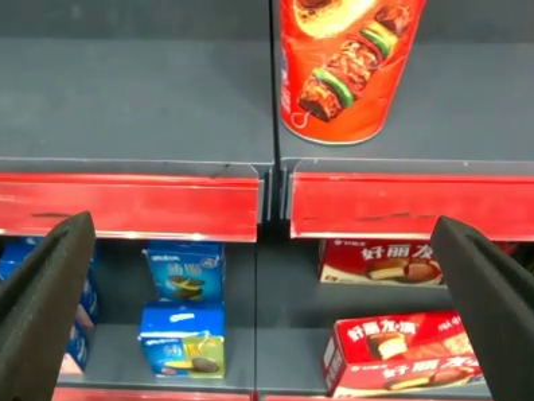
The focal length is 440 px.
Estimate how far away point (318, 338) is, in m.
0.618
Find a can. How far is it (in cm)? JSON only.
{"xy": [346, 35], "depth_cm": 21.5}
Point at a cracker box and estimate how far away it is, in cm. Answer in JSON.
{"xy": [402, 351], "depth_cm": 50.1}
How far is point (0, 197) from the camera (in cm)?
26.7
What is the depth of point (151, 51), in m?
0.336
